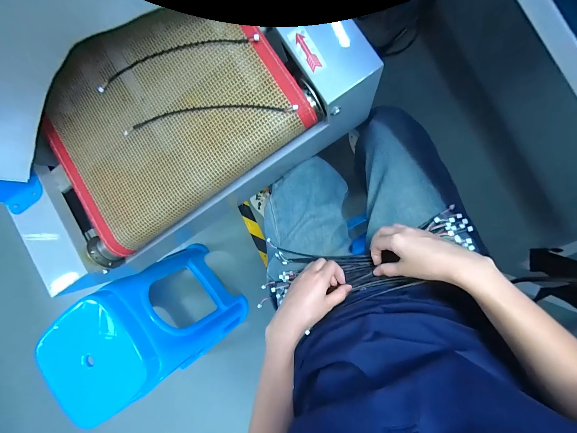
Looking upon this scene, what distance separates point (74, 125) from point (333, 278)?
50.0 cm

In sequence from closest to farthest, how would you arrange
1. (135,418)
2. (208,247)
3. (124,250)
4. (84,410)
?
(124,250)
(84,410)
(208,247)
(135,418)

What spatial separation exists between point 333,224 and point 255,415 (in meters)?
0.300

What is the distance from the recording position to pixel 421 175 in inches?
16.36

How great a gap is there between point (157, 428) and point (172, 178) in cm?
212.6

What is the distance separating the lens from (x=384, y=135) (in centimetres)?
45.4

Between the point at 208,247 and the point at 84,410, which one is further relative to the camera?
the point at 208,247

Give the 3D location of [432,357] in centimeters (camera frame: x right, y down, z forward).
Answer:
(15.3, 15.0, 27.2)

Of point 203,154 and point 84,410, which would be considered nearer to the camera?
point 203,154

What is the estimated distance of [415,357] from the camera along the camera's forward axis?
27.6 cm

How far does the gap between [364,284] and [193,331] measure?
0.593 m

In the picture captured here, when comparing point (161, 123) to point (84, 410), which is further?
point (84, 410)

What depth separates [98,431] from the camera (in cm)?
151.4

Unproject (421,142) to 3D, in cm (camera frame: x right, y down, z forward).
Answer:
(23.0, -12.8, 44.2)

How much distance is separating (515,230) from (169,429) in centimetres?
230.7

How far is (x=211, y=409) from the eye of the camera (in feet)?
6.443

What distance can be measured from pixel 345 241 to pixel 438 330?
0.198 meters

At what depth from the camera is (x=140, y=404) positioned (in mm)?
1725

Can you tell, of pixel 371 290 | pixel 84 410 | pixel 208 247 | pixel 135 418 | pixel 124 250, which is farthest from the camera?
pixel 135 418

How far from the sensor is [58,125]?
0.436m

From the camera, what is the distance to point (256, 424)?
1.048 feet

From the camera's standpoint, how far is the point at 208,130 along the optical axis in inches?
15.27

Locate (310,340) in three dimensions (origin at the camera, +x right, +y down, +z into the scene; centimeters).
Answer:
(3.3, 18.3, 37.7)
